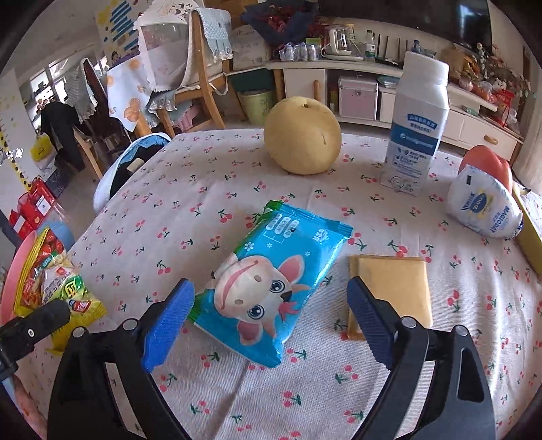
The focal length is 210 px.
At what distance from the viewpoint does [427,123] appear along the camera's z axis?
0.117 metres

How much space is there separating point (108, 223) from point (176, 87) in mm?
1141

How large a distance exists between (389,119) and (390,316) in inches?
47.89

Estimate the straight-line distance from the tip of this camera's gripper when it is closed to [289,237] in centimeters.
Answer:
3.2

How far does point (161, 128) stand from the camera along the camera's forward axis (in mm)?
1241

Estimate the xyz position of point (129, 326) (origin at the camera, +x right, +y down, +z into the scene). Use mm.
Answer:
(-58, 41, 62)

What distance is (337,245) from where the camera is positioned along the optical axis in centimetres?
13.5

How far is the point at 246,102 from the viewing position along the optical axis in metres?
1.216

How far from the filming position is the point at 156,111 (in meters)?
1.075

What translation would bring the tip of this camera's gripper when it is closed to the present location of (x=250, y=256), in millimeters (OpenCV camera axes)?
(-15, -15, 8)

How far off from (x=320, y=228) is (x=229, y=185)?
11.8cm

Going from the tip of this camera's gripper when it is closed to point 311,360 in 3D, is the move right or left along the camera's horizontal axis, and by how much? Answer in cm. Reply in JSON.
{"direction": "right", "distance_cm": 2.2}

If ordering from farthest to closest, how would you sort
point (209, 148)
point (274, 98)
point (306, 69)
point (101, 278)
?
point (274, 98) → point (306, 69) → point (209, 148) → point (101, 278)

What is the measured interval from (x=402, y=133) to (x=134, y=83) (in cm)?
128.7

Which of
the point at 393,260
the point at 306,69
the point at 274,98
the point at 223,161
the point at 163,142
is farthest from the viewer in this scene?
the point at 274,98

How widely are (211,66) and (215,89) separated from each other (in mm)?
153

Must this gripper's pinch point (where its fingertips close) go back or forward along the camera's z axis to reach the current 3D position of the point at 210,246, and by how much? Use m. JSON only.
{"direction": "forward", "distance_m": 0.042}

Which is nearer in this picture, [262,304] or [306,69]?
[262,304]

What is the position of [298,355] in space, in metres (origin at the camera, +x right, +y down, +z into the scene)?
(0.016, 0.079, 0.107)

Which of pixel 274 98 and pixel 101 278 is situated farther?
pixel 274 98

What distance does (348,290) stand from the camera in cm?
10.7

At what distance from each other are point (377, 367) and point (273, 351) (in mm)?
66

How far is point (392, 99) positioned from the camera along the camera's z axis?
2.729 ft

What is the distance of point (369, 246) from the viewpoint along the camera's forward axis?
0.488 feet

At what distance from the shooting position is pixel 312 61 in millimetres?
842

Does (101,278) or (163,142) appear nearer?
(101,278)

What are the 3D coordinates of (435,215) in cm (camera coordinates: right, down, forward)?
(15.4, -0.8, 15.3)
